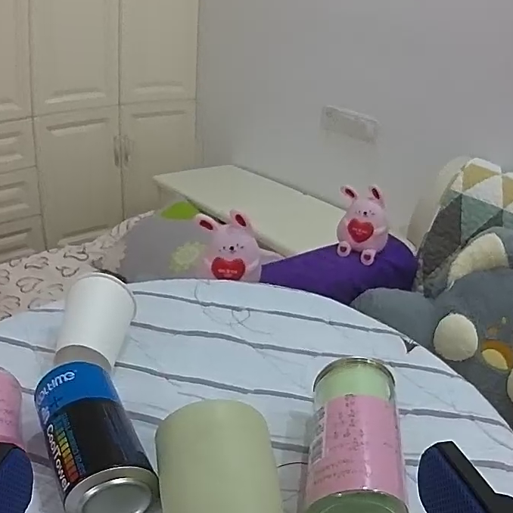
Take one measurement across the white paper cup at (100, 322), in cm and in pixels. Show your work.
Real span ≈ 6.3 cm
Endpoints: (62, 315), (129, 328)
Apparent span = √((129 - 62)² + (328 - 315)²) = 68 px
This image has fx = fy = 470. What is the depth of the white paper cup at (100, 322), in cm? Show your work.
Depth = focal length × real span / apparent span = 470 × 6.3 / 68 = 43.5 cm
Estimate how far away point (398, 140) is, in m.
1.25
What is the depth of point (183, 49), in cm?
189.7
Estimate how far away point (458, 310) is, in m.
0.82
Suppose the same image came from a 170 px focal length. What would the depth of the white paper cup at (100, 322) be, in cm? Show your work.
Depth = focal length × real span / apparent span = 170 × 6.3 / 68 = 15.8 cm
